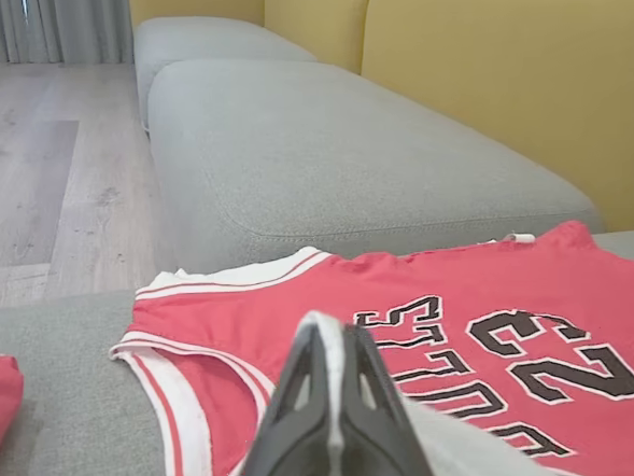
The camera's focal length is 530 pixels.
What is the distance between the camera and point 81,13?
Close to 124.8 inches.
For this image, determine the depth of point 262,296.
About 15.1 inches from the camera.
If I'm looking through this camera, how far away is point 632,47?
29.8 inches from the camera.
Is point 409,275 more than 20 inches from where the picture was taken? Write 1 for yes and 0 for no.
0
